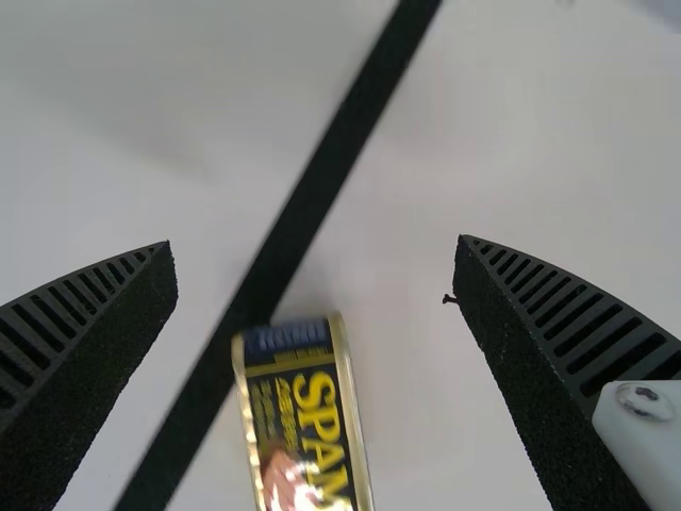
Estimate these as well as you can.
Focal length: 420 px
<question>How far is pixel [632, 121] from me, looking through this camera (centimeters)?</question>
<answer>26.6cm, roughly.</answer>
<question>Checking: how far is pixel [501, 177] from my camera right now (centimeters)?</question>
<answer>Looks like 25.1cm.</answer>
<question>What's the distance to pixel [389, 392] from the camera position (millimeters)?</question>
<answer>Depth: 234mm.</answer>
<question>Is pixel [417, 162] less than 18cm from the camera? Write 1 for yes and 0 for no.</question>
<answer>0</answer>
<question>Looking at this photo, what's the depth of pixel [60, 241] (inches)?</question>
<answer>Roughly 8.5in.</answer>
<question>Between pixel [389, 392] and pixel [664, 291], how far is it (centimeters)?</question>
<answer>Around 18.8cm, point to point.</answer>
